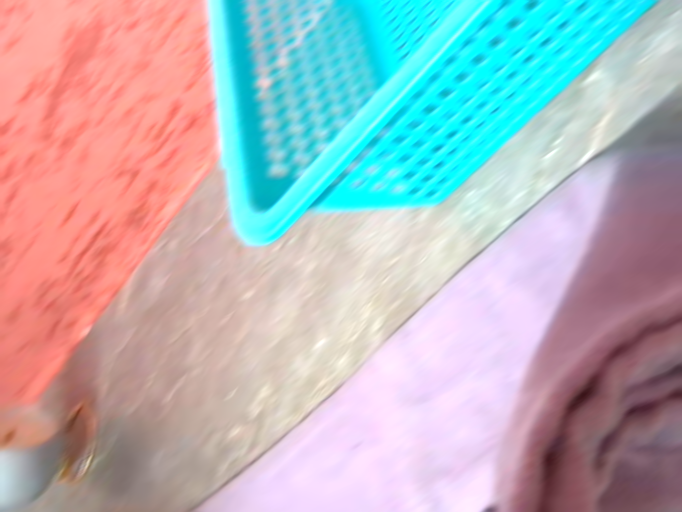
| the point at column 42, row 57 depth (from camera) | 21.7 in |
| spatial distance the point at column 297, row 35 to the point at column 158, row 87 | 8.5 in |
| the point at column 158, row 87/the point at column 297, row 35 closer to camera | the point at column 297, row 35 |
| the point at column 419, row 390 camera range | 13.4 in |
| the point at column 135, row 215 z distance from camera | 27.5 in |
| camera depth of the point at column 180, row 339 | 23.5 in |
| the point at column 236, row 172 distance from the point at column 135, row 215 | 15.3 in |
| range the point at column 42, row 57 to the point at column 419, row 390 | 15.5 in |
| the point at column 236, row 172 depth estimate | 13.3 in |
